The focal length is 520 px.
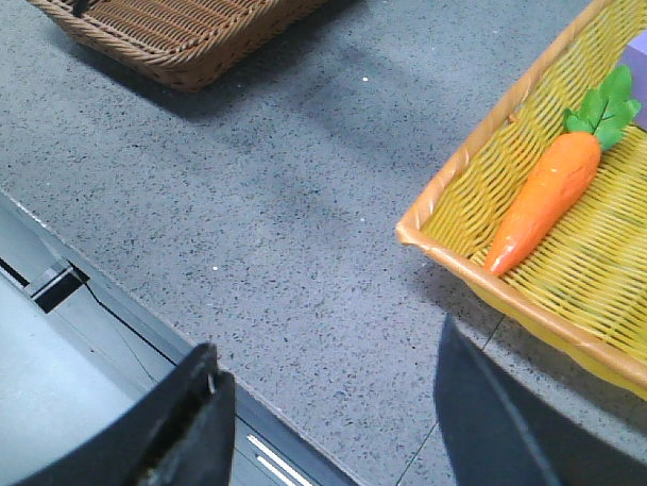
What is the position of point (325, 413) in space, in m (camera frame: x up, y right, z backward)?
(-0.099, 0.001, -0.307)

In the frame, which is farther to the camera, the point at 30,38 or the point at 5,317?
the point at 5,317

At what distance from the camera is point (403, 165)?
424mm

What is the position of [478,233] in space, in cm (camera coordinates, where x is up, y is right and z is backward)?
(0.6, 10.5, -35.4)

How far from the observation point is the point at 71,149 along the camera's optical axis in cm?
43.7

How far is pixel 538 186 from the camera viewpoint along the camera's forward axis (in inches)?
14.15

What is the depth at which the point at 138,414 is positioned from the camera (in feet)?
0.274

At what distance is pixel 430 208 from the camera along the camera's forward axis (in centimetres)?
31.2

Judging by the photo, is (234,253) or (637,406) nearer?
(637,406)

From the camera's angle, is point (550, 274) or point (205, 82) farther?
point (205, 82)

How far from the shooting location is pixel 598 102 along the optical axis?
1.296 feet

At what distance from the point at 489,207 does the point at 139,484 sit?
0.328 meters

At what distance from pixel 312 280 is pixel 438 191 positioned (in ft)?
0.343

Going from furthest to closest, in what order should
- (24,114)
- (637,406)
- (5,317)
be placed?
(5,317) → (24,114) → (637,406)

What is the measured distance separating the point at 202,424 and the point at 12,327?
4.516 feet

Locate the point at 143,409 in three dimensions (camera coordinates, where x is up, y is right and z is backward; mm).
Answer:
(-27, -29, -85)

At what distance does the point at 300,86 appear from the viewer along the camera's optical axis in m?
0.485

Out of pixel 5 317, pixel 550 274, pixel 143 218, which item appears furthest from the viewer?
pixel 5 317

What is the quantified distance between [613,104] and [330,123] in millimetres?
217

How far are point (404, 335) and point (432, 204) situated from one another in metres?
0.086

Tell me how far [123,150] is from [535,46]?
1.326 ft

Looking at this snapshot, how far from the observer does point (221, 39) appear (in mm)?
422

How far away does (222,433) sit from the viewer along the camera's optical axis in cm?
10.6
